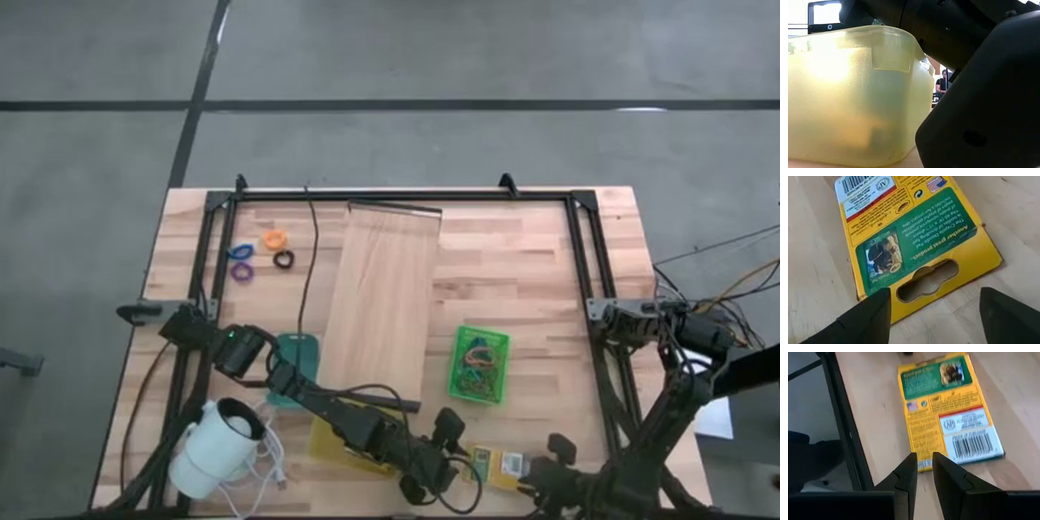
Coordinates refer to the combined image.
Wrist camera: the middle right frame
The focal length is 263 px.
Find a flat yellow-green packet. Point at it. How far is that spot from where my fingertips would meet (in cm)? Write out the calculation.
Where the fingertips would meet: pixel (937, 296), depth ≈ 11.0 cm
Flat yellow-green packet: pixel (915, 216), depth ≈ 14.1 cm
Ahead = object depth - fingertip depth = 14.1 - 11.0 = 3.1 cm
Right of the fingertips ≈ -0.9 cm
Down from the fingertips ≈ -3.7 cm
Straight-line distance = sqrt(ahead^2 + right^2 + down^2) = sqrt(3.1^2 + (-0.9)^2 + (-3.7)^2) = 4.9 cm
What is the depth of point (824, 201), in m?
0.199
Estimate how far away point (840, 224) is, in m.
0.179
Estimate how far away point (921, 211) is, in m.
0.140
